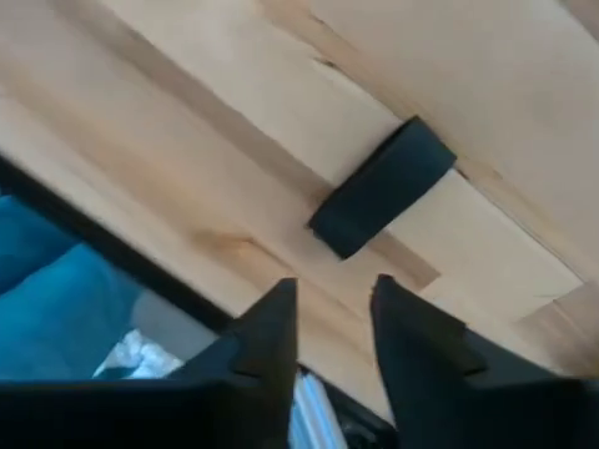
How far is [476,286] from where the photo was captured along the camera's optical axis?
0.540 feet

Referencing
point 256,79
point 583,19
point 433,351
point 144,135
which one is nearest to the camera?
point 433,351

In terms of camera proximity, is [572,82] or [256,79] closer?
[572,82]

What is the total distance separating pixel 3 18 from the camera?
153 mm

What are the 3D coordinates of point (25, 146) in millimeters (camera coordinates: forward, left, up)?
(184, 125, 36)

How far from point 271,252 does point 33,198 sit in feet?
0.402

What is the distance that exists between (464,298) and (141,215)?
5.86 inches

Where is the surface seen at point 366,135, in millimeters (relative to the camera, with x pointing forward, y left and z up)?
(142, -23, 31)

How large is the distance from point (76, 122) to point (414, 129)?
13.7 cm

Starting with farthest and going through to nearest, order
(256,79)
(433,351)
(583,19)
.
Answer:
(256,79) > (583,19) > (433,351)

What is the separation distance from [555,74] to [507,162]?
30 millimetres

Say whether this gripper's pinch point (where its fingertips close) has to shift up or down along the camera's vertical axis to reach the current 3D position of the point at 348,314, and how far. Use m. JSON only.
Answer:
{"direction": "down", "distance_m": 0.024}

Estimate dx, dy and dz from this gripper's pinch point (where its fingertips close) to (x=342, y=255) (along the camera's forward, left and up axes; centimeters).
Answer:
(4.1, -0.5, 0.7)

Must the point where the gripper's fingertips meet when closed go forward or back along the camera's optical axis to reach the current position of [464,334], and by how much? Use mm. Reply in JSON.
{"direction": "back", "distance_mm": 38}

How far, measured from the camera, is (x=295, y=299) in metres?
0.089

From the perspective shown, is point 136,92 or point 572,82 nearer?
point 572,82

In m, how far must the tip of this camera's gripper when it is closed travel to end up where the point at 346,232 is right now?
0.041

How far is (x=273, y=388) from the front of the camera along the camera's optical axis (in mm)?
62

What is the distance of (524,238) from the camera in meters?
0.148

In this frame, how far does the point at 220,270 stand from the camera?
19.6 cm

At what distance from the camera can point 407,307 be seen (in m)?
0.083

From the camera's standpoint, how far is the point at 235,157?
16.0 cm

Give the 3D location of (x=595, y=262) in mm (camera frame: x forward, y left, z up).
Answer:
(146, -108, -14)

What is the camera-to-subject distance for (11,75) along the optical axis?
0.543ft

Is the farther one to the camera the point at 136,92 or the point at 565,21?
the point at 136,92

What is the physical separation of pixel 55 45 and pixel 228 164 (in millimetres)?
79

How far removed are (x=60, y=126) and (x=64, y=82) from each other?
0.068 feet
